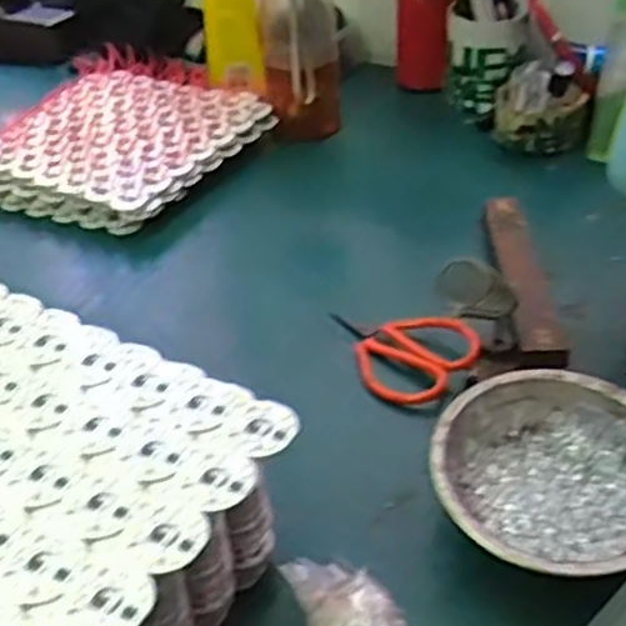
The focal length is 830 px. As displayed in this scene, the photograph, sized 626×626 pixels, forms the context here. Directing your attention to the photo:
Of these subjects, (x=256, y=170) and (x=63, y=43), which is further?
(x=63, y=43)

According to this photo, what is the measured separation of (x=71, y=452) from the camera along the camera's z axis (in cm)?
34.1

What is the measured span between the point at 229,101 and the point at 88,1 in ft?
1.05

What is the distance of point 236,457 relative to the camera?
33.2 cm

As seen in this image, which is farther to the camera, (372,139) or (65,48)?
(65,48)

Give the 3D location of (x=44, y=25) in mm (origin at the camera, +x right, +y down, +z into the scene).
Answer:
(-334, -357, 1034)

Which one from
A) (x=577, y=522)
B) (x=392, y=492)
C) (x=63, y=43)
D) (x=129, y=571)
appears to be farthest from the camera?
(x=63, y=43)

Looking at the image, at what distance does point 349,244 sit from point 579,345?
0.30 meters

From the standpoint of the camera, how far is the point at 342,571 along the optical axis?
0.42 m

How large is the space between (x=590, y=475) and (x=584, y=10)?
21.36 inches

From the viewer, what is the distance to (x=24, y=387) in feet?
1.23

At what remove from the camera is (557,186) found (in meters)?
0.69

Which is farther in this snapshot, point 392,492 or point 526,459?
point 392,492

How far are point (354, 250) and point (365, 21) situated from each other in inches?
12.83

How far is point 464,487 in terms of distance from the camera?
45.5cm

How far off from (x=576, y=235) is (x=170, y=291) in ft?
1.16

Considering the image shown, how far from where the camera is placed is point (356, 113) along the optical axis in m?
0.83

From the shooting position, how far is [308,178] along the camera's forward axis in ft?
2.63

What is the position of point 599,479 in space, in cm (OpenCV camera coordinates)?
(15.7, 9.1, 45.8)

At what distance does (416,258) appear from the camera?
30.21 inches

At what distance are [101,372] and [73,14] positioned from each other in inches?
30.88

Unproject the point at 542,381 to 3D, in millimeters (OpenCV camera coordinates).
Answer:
(131, 39, 473)

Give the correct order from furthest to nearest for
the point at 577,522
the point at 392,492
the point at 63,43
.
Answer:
the point at 63,43
the point at 392,492
the point at 577,522
